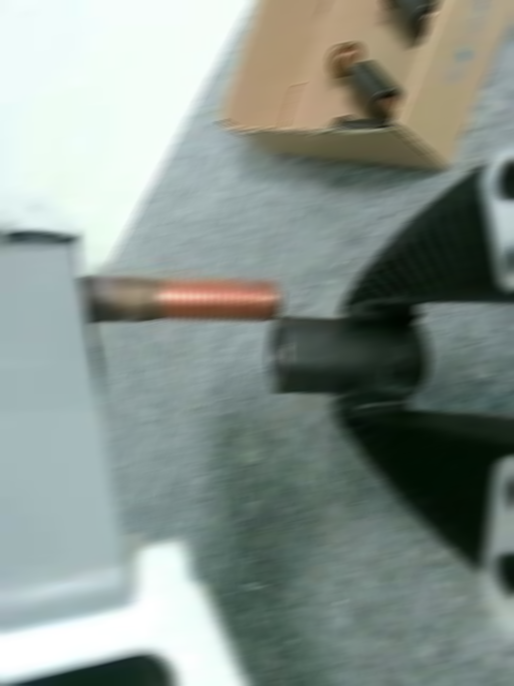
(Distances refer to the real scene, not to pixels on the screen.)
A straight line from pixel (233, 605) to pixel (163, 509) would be 10.2 cm long.
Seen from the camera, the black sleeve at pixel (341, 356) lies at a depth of 11.1 cm.
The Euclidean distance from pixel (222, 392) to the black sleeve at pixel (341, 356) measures 24.7 cm.
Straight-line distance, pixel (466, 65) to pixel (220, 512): 29.5 cm.
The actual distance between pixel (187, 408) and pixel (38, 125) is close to 27.9 cm.
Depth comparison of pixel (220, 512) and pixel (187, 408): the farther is pixel (187, 408).
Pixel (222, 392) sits 35.1 cm from the camera.
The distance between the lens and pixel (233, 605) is 30.2 cm.
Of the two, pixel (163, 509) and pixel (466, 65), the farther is pixel (163, 509).
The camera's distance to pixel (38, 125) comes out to 42.2 cm.
